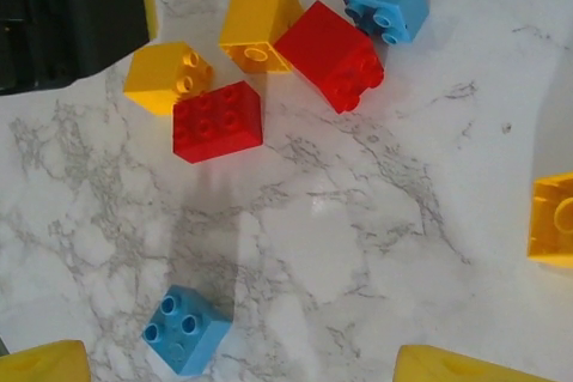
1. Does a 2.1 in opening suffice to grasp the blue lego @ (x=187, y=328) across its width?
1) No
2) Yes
2
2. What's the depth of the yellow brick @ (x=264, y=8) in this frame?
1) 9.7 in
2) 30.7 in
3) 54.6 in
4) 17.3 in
1
